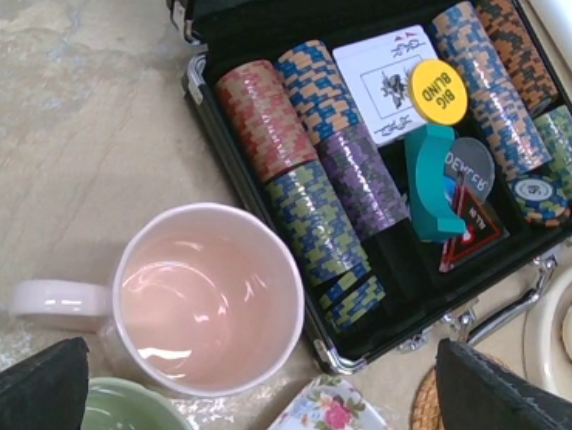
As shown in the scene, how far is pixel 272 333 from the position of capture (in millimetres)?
290

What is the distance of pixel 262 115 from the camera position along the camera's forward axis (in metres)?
0.35

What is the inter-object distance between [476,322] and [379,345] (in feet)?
0.37

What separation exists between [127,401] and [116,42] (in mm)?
225

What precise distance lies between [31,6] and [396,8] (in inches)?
9.51

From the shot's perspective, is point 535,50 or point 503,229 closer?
point 503,229

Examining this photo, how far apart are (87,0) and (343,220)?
8.21 inches

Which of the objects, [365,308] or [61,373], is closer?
[61,373]

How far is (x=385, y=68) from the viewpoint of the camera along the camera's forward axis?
0.43 m

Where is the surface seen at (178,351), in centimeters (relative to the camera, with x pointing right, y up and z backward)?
(-6.0, -7.6, -33.3)

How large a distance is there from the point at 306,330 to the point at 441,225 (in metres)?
0.11

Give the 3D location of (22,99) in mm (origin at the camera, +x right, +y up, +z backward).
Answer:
(-149, 65, -345)

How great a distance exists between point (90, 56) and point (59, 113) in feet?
0.14

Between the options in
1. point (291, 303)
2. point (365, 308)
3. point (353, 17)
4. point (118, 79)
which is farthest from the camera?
point (353, 17)

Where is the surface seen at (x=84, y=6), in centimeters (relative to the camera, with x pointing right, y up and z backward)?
(-12.4, 12.7, -37.8)

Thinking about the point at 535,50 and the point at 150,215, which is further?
the point at 535,50

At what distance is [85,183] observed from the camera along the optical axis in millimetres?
346

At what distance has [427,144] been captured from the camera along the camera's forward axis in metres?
0.41

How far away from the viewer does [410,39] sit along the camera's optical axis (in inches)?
17.41

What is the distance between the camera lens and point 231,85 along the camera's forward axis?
35.8cm

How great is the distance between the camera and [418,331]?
0.36 metres

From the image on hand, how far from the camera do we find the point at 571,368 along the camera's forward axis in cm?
45.0

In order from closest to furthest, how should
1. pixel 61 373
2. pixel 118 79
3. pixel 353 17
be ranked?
pixel 61 373
pixel 118 79
pixel 353 17
